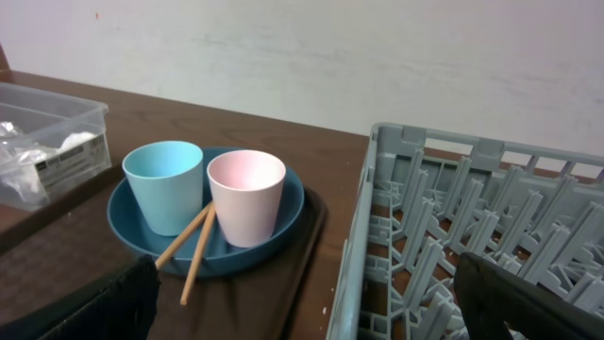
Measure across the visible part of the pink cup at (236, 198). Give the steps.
Real size ≈ 6.2 cm
Endpoints: (212, 198), (279, 198)
Size in the image = 279 - 212 = 67 px
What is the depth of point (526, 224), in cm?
32.1
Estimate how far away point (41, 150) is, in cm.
32.2
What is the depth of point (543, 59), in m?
0.460
